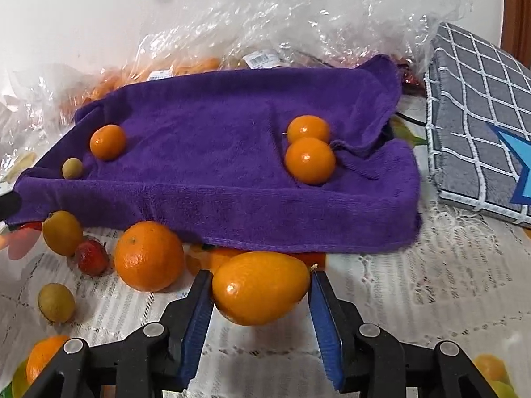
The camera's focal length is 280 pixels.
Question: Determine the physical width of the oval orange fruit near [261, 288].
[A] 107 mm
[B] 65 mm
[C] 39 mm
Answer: [C] 39 mm

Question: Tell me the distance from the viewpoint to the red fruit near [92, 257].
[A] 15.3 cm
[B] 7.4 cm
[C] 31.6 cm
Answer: [A] 15.3 cm

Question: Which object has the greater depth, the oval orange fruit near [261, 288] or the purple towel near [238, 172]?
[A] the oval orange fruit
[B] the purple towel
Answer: [B] the purple towel

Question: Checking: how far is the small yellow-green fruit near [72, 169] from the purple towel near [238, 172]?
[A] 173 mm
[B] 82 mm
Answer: [A] 173 mm

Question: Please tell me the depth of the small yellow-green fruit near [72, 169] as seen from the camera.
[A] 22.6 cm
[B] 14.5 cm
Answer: [A] 22.6 cm

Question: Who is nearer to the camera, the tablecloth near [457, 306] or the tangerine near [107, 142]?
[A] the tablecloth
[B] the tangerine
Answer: [A] the tablecloth

